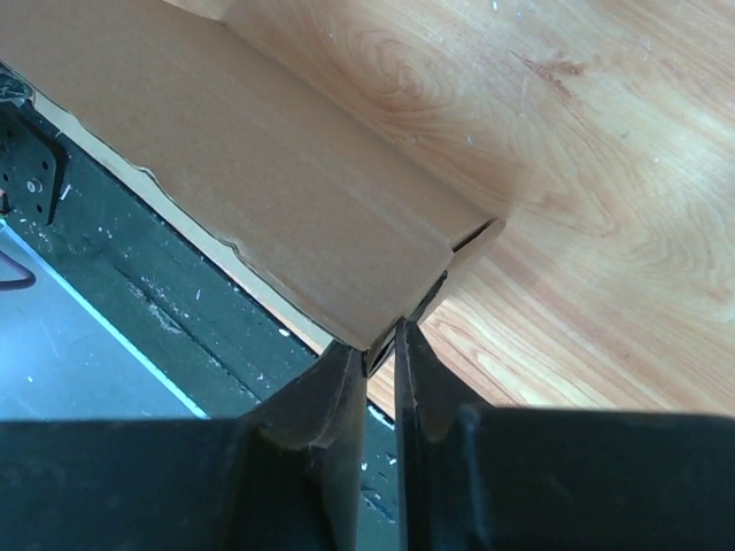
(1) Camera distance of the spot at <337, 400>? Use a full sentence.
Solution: The distance between the lens and the spot at <337, 400> is 8.7 cm.
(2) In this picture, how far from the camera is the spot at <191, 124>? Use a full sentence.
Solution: Relative to the camera, the spot at <191, 124> sits at a depth of 16.7 cm.
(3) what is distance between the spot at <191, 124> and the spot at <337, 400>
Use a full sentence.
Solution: The actual distance between the spot at <191, 124> and the spot at <337, 400> is close to 12.1 cm.
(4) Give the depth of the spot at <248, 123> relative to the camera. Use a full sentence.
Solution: Looking through the camera, the spot at <248, 123> is about 16.9 cm away.
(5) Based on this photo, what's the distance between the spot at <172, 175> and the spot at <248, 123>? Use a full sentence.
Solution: The straight-line distance between the spot at <172, 175> and the spot at <248, 123> is 3.1 cm.
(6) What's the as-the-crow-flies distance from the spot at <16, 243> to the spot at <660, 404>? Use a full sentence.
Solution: A string stretched from the spot at <16, 243> to the spot at <660, 404> would measure 48.3 cm.
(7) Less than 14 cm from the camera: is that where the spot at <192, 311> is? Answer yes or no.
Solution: No.
